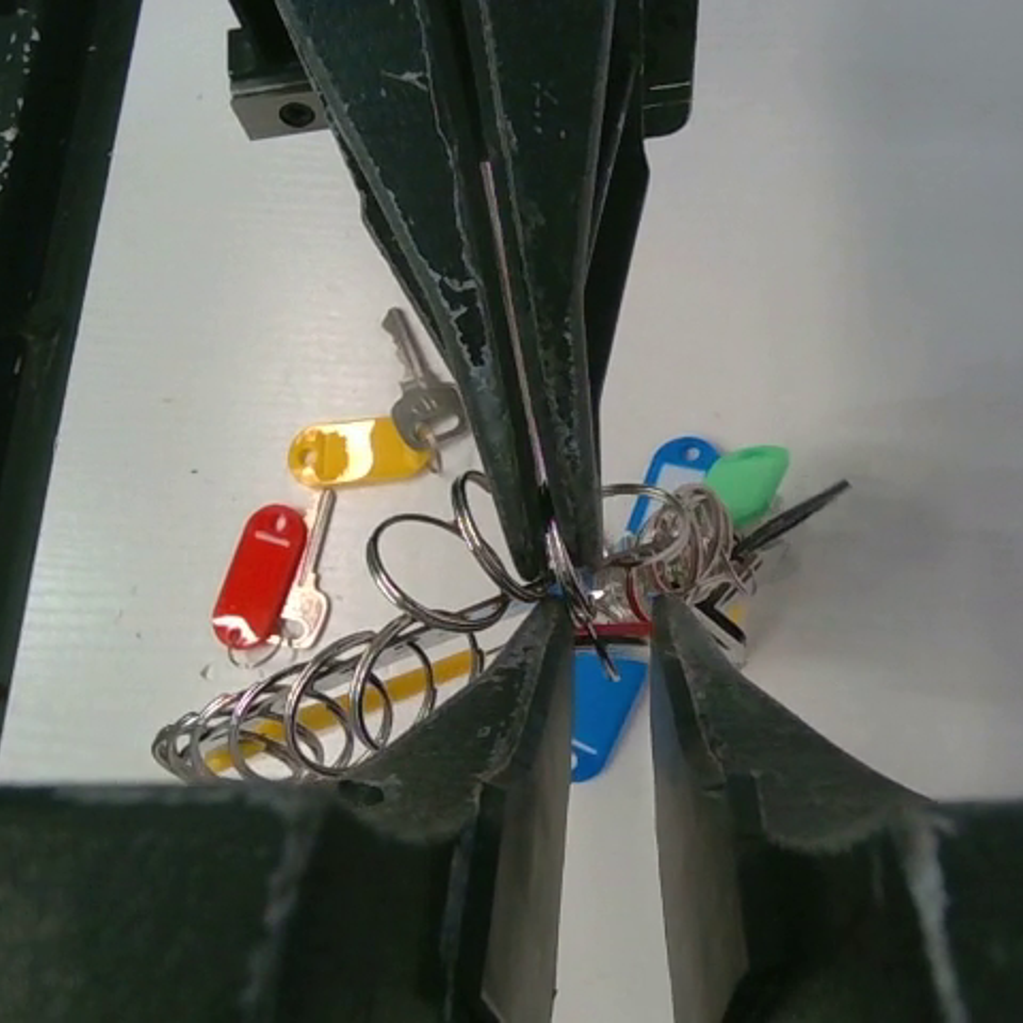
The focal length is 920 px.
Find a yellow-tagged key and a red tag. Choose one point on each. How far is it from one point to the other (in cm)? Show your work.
Yellow-tagged key: at (346, 452), depth: about 30.4 cm
Red tag: at (271, 544), depth: about 30.1 cm
Gap across the image: about 3.8 cm
Depth gap = 30.4 - 30.1 = 0.3 cm
Straight-line distance = sqrt(gap across the image^2 + depth gap^2) = sqrt(3.8^2 + 0.3^2) = 3.8 cm
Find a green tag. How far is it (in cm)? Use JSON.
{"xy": [749, 469], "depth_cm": 28.3}
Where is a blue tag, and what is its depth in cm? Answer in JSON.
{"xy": [604, 693], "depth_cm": 27.8}
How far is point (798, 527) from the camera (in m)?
0.29
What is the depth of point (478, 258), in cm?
11.7
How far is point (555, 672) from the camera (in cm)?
11.5
